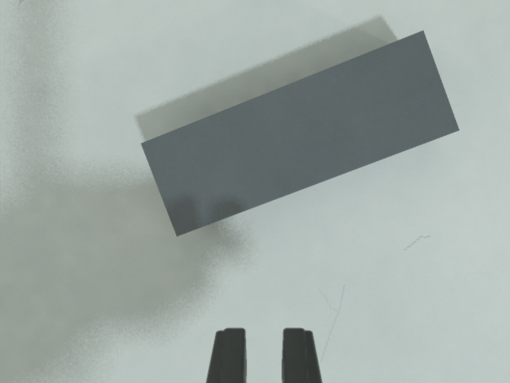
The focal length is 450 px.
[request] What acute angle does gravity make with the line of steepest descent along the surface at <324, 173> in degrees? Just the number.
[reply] 90
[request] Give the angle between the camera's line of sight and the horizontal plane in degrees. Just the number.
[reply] 83
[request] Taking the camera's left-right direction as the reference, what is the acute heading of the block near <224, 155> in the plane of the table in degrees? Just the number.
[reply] 21
